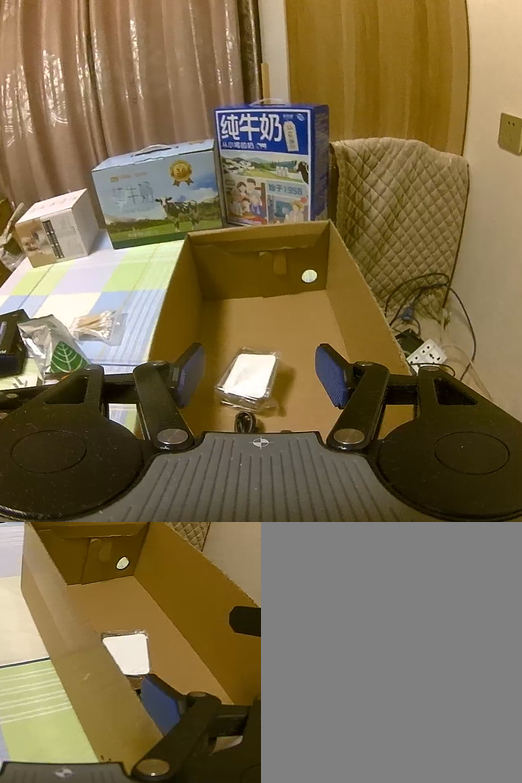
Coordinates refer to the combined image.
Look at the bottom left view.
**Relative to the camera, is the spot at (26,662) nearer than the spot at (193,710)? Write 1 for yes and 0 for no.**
0

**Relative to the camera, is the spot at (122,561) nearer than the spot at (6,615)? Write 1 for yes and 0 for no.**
0

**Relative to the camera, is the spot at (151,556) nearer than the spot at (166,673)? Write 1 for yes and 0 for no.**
0

